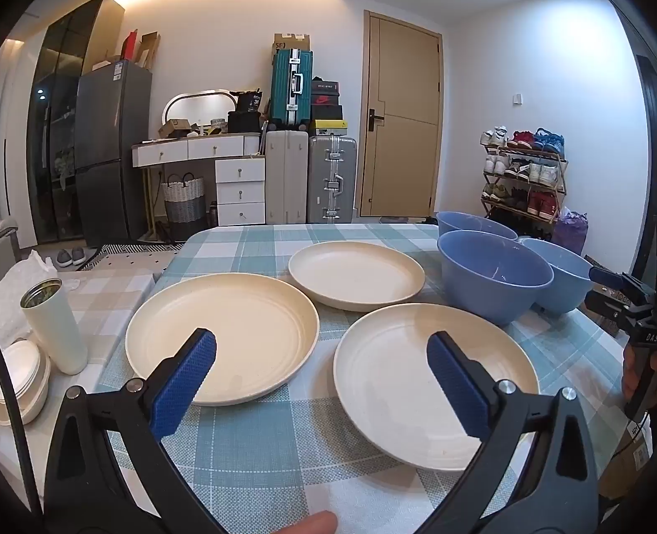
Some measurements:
Need depth of the checked desk at (261, 450) from the camera.

The camera is 16.8 centimeters from the checked desk at (261, 450).

Guess how far the spot at pixel (299, 258) is from the lens.

It's about 46.9 centimeters away.

The spot at pixel (424, 400) and the spot at pixel (279, 127): which of them is farther from the lens?

It would be the spot at pixel (279, 127).

Camera distance of the spot at pixel (233, 393)?

Around 21.1 centimeters.

How much farther off is the spot at pixel (362, 70) than the spot at pixel (112, 293)?

About 180.9 centimeters further away.

How much distance separates the camera from the spot at pixel (342, 452)?

The depth is 17.2 centimeters.

